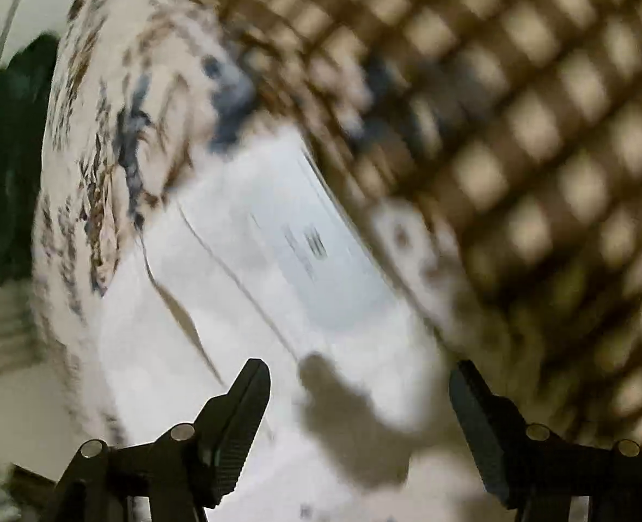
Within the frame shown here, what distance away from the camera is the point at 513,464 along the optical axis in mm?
59

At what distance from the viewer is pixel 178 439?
75 millimetres

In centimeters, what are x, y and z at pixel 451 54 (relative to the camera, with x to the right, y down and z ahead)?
(5.5, -9.4, 12.0)

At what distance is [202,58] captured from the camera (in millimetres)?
217

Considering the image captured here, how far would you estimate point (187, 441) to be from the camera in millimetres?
75

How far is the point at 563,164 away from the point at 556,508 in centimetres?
12.3

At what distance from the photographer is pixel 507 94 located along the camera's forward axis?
11.1 centimetres

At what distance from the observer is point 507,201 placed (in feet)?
0.403

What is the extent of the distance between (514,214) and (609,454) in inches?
4.00

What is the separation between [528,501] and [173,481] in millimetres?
79

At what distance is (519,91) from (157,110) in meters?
0.292

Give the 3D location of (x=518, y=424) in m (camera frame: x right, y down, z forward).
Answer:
(0.054, 0.045, 0.072)

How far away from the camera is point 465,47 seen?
0.115m

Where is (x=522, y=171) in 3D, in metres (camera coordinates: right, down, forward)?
(0.082, -0.039, 0.116)

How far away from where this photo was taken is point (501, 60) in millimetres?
108

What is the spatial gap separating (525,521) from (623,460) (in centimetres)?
3.3

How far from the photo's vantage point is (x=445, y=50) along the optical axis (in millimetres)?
121

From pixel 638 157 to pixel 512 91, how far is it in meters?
0.061
